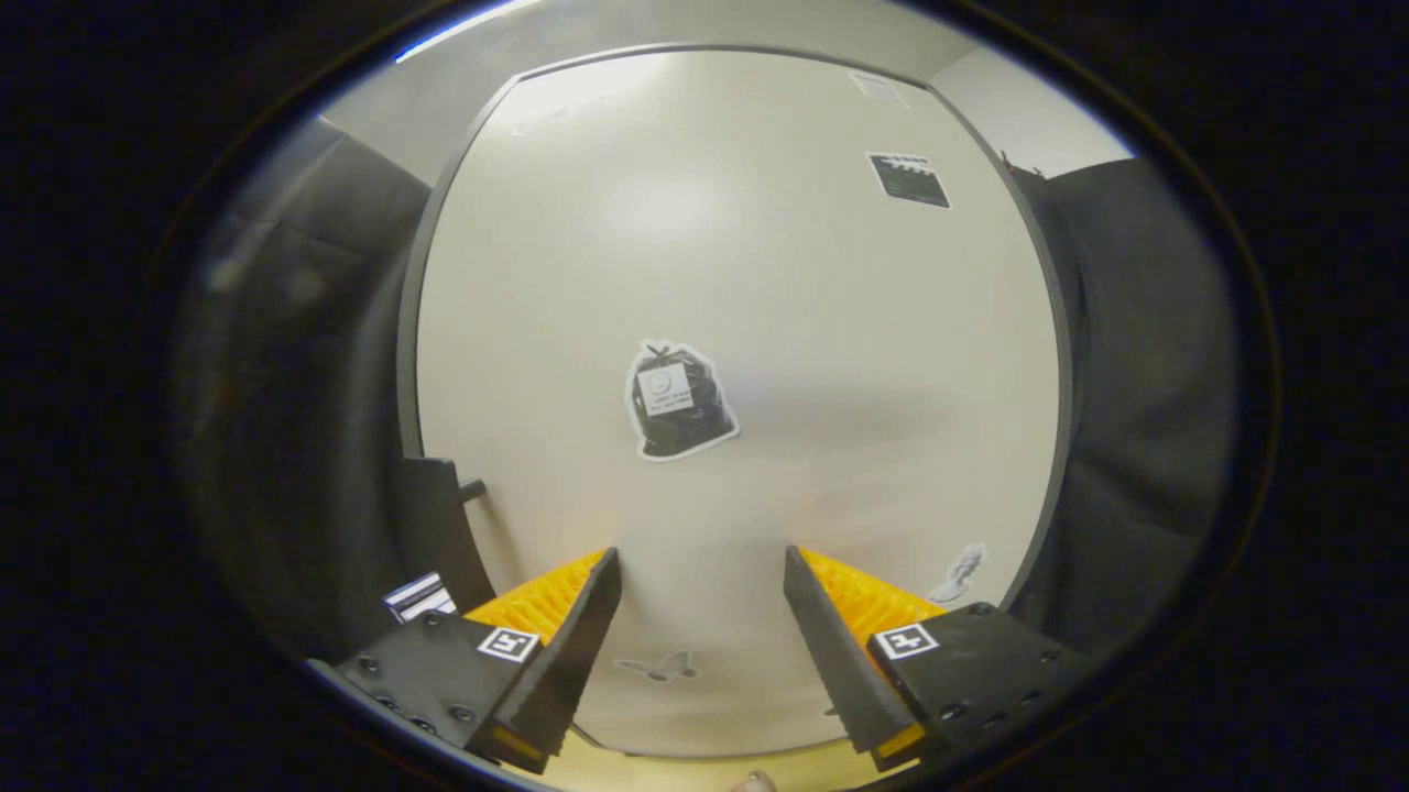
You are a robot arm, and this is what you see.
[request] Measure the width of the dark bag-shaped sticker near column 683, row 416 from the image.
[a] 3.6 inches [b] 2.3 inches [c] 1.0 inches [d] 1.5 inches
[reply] [d]
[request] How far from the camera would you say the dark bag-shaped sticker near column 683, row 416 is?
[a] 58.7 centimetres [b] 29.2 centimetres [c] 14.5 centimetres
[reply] [c]
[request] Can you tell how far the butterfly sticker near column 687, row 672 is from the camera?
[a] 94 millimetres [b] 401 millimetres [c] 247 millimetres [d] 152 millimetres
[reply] [d]
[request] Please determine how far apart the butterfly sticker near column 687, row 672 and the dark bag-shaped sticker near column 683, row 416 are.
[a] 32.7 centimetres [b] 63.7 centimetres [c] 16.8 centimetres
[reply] [c]
